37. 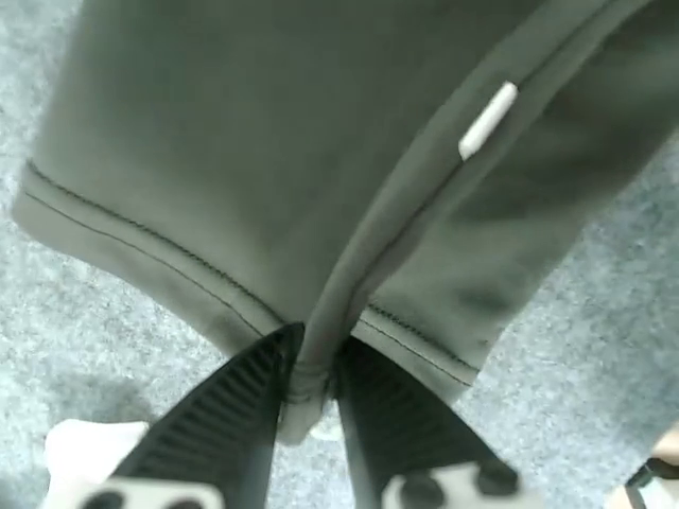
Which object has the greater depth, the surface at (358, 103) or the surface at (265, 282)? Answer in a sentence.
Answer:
Of the surface at (358, 103) and the surface at (265, 282), the one farther from the camera is the surface at (265, 282).
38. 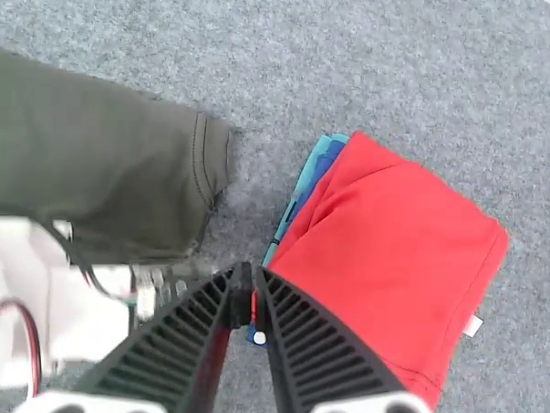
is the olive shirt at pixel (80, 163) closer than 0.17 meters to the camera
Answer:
No
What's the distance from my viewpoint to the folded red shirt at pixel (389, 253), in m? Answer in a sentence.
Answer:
From the lens, the folded red shirt at pixel (389, 253) is about 0.295 meters away.
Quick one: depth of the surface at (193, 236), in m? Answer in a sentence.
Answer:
The range from the camera to the surface at (193, 236) is 0.316 meters.
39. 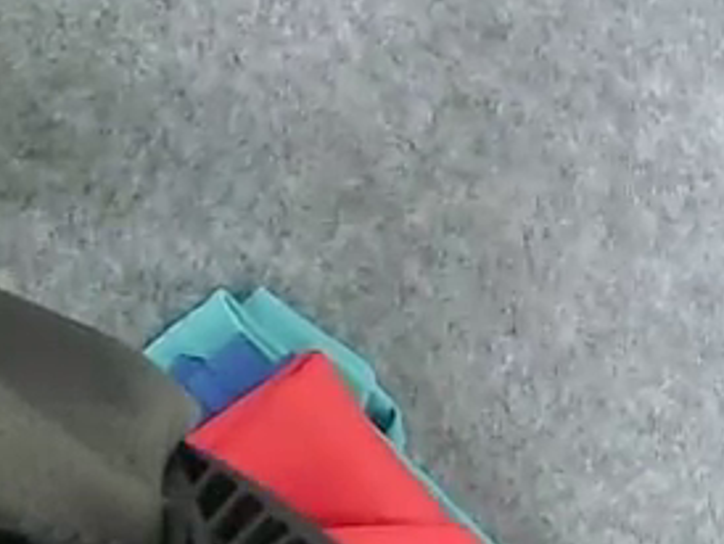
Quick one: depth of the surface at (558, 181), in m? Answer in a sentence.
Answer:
From the viewpoint of this photo, the surface at (558, 181) is 0.354 meters away.
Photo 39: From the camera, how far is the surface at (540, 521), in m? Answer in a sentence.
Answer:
The distance from the camera to the surface at (540, 521) is 0.365 meters.
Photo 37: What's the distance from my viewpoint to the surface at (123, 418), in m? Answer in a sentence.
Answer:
Measured from the camera, the surface at (123, 418) is 0.196 meters away.
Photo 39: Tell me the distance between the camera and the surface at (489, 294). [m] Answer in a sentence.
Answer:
The camera sees the surface at (489, 294) at a depth of 0.347 meters.
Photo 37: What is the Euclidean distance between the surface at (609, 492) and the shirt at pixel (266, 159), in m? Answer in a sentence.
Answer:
The 3D distance between the surface at (609, 492) and the shirt at pixel (266, 159) comes to 0.198 meters.
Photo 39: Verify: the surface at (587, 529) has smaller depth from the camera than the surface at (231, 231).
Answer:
No
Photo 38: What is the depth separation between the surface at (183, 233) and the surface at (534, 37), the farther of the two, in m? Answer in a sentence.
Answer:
Relative to the camera, the surface at (534, 37) is deeper than the surface at (183, 233) by 0.151 meters.
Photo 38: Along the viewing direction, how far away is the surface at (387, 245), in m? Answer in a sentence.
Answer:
The surface at (387, 245) is at a depth of 0.295 meters.
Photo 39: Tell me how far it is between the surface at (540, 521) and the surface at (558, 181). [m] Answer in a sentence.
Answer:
Between the surface at (540, 521) and the surface at (558, 181), the distance is 0.101 meters.
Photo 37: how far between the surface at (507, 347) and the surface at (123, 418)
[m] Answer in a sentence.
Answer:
The vector from the surface at (507, 347) to the surface at (123, 418) has a length of 0.156 meters.
